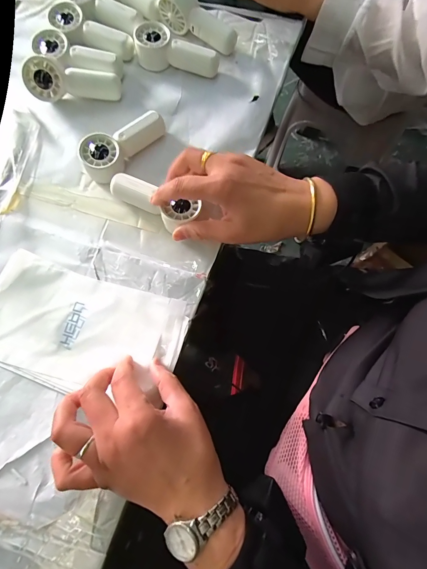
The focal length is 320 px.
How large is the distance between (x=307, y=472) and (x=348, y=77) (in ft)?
2.067

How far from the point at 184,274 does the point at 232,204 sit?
10.1cm

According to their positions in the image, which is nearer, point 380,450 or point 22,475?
point 380,450

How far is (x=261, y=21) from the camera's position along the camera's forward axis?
1.513ft

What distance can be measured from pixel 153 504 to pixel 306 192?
30.3cm

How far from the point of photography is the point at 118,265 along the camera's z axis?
0.363 m

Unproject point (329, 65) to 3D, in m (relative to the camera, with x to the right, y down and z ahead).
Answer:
(0.186, -0.351, 0.513)

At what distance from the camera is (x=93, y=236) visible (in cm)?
37.5

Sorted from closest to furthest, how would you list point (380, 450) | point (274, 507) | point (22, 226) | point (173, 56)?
point (380, 450), point (274, 507), point (22, 226), point (173, 56)

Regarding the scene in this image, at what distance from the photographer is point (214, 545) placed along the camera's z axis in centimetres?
23.2

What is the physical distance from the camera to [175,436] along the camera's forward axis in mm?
252

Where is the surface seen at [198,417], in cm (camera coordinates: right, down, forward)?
(-1.3, 11.7, 27.9)

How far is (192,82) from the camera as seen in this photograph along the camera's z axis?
0.433 meters

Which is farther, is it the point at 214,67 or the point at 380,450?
the point at 214,67

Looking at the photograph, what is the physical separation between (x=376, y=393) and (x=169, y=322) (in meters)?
0.202

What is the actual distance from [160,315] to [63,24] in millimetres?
405

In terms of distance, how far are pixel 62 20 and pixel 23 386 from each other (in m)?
0.460

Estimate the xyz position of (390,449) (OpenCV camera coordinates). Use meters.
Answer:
(0.110, 0.103, 0.196)

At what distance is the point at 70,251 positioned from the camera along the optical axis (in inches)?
14.54

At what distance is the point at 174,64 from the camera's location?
42.7 cm

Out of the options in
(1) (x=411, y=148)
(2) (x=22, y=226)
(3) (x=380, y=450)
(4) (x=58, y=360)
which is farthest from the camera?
(1) (x=411, y=148)

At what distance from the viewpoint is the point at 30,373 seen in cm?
33.2

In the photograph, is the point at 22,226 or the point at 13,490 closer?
the point at 13,490
